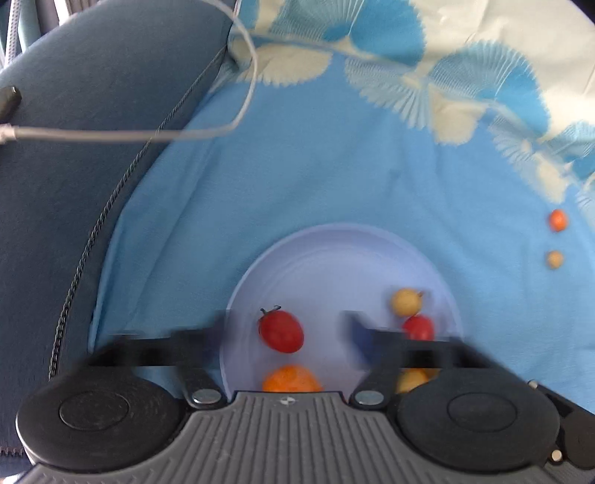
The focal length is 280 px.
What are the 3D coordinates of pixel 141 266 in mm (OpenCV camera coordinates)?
(-128, 15, 214)

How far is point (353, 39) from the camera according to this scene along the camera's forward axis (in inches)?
14.02

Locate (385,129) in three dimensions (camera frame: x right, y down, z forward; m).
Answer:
(0.122, -0.155, 0.318)

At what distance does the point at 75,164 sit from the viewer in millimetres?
144

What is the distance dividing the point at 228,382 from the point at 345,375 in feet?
0.293

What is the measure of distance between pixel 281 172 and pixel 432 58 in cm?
36.2

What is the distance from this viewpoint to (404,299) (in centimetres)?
21.4

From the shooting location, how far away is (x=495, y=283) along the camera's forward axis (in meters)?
0.251

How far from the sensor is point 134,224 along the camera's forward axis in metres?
0.224

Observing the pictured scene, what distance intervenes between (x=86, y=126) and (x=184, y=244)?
13.1 centimetres

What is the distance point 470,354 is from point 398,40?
47.9cm

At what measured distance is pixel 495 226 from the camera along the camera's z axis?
287 mm

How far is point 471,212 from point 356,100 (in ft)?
0.715

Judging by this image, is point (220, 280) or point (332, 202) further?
point (332, 202)

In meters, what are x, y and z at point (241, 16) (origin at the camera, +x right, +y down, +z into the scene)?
(-0.076, -0.362, 0.312)

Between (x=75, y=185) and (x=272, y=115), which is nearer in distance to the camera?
(x=75, y=185)

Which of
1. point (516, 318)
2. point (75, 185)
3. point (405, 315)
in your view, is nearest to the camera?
point (75, 185)

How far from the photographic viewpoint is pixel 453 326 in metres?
0.206

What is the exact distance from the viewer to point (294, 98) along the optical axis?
33.3cm

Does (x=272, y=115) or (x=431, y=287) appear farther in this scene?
(x=272, y=115)

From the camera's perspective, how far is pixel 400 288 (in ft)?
0.744

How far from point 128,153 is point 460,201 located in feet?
1.200

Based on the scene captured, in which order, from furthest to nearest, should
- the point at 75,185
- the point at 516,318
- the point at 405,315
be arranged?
the point at 516,318, the point at 405,315, the point at 75,185
